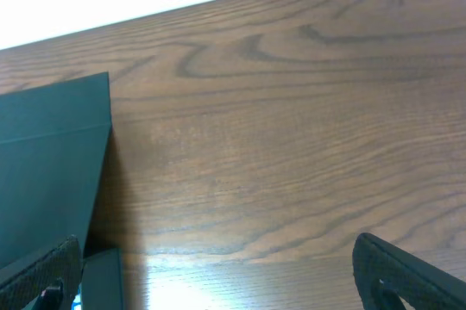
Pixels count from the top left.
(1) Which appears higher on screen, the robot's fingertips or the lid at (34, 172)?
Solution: the lid at (34, 172)
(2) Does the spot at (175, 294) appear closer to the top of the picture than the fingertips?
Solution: no
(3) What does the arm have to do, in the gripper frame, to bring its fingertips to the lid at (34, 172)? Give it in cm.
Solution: left: 23.7 cm; down: 10.4 cm; forward: 25.0 cm
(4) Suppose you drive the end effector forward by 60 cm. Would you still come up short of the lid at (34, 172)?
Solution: no
